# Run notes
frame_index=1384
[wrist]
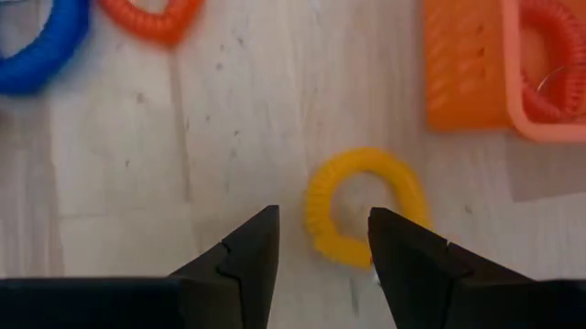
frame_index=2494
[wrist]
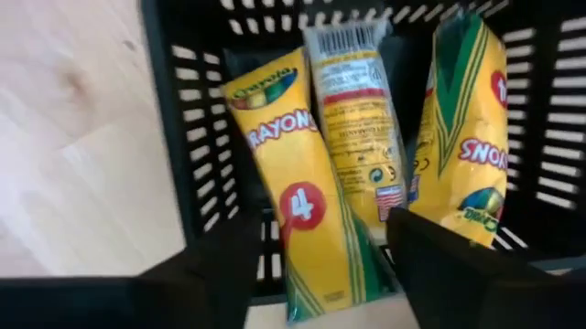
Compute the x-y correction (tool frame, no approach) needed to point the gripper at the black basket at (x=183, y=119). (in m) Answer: left: 0.044 / up: 0.037
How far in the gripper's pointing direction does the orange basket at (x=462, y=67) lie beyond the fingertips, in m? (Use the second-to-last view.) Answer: 0.010
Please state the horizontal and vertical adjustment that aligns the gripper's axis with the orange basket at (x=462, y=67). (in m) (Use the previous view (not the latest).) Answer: right: 0.047 / up: 0.051
